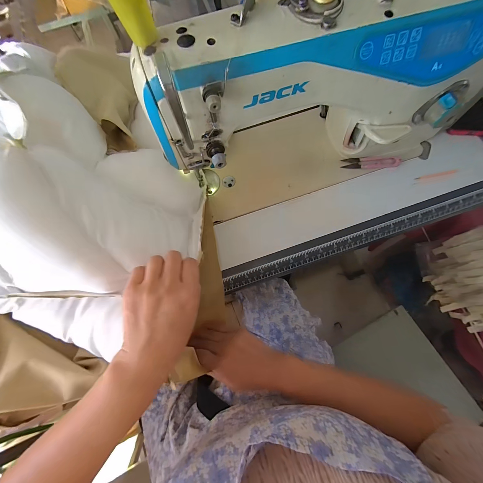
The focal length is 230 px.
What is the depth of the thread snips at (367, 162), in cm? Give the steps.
Opposite edges: (342, 164), (401, 163)
Physical size across the view ~ 10.6 cm
Apparent size = sqrt((401 - 342)**2 + (164 - 163)**2) = 59 px
Distance = focal length * physical size / apparent size = 230 * 10.6 / 59 = 41.3 cm
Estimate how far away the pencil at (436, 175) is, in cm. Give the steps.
Opposite edges: (415, 179), (456, 172)
Physical size across the view ~ 7.4 cm
Apparent size = sqrt((456 - 415)**2 + (179 - 172)**2) = 42 px
Distance = focal length * physical size / apparent size = 230 * 7.4 / 42 = 40.5 cm
